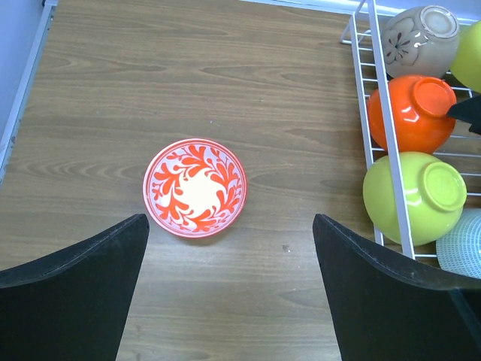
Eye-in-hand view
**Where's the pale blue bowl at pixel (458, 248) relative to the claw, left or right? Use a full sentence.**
The pale blue bowl at pixel (458, 248) lies to the gripper's right.

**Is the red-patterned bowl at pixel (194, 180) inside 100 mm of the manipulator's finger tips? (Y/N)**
N

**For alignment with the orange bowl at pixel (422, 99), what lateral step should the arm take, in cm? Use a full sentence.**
With respect to the gripper tips, the lateral displacement of the orange bowl at pixel (422, 99) is 21.2 cm right.

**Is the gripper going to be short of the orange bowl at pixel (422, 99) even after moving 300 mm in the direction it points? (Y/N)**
N

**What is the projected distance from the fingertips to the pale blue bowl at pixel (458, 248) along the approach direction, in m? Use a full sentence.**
Measured along the approach axis, the fingertips are short of the pale blue bowl at pixel (458, 248) by 0.069 m.

